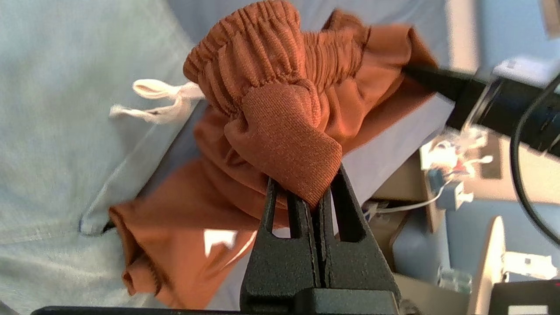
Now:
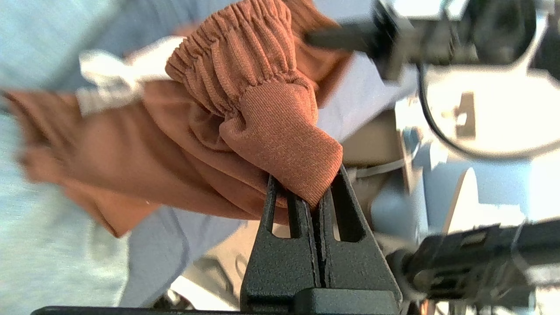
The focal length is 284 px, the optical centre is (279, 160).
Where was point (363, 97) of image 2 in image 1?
[396, 148]
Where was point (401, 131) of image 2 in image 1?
[426, 172]
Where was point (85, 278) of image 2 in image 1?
out of view
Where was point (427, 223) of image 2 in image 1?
[449, 264]
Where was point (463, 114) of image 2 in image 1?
[489, 157]
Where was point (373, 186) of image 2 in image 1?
[395, 223]
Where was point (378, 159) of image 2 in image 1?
[401, 197]
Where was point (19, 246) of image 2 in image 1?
out of view
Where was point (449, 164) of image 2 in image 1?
[474, 204]
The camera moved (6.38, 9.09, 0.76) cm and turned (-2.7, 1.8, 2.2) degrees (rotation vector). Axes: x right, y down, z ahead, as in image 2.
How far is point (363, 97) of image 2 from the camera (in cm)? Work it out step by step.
Match in image 1: (396, 148)
Lens distortion: small
Corrected for the turn = (396, 148) rotated by (2.7, -1.8, -2.2) degrees = (385, 131)
Disparity in y = 131 - 97 = 34 px
Pixels from centre = 131 - 160 = -29 px
Depth = (focal length * move down - pixels from centre * move ahead) / disparity = (284 * 9.09 - (-29) * 0.76) / 34 = (2581.56 - (-22.04)) / 34 = 2603.6 / 34 = 76.6 cm
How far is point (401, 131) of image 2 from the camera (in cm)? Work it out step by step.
Match in image 1: (426, 172)
Lens distortion: small
Corrected for the turn = (426, 172) rotated by (2.7, -1.8, -2.2) degrees = (415, 153)
Disparity in y = 153 - 131 = 22 px
Pixels from centre = 153 - 160 = -7 px
Depth = (focal length * move down - pixels from centre * move ahead) / disparity = (284 * 9.09 - (-7) * 0.76) / 22 = (2581.56 - (-5.32)) / 22 = 2586.88 / 22 = 117.6 cm
